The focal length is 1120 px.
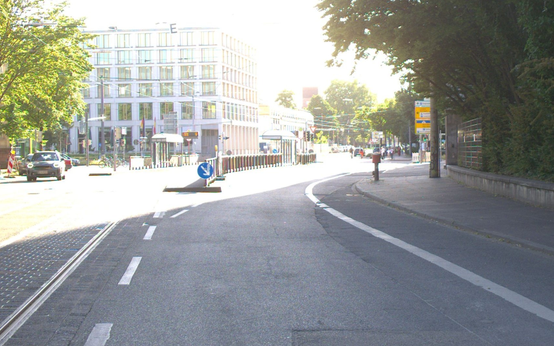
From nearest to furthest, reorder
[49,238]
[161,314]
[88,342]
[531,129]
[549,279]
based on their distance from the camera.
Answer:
[88,342], [161,314], [549,279], [49,238], [531,129]

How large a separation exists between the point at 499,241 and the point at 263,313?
9.15 m

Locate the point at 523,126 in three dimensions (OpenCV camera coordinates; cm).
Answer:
(727, -137, 3282)

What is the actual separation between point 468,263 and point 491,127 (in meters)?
25.4

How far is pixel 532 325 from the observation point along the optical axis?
9.95 metres

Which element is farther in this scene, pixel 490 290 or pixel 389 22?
pixel 389 22

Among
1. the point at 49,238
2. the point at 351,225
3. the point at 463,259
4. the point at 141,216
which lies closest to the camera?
the point at 463,259

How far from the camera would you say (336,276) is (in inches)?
531

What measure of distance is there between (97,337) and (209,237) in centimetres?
980

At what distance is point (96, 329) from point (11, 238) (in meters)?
10.2

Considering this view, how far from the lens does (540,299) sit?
11.6 metres

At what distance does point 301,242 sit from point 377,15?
16864 mm

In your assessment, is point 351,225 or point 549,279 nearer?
point 549,279

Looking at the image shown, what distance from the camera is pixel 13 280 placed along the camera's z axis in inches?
520

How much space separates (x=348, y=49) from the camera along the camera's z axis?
43.1 metres

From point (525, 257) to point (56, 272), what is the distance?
6562mm

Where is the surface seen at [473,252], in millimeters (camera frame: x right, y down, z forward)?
(2923, 1178, 16618)

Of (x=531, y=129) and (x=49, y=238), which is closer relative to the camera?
(x=49, y=238)

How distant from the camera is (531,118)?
101 ft

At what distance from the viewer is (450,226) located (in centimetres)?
2230

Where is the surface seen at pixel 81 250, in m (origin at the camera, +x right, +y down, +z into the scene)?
(-2.94, 1.16, 16.81)

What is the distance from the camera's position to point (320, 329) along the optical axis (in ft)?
31.6

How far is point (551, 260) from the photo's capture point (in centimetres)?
1556
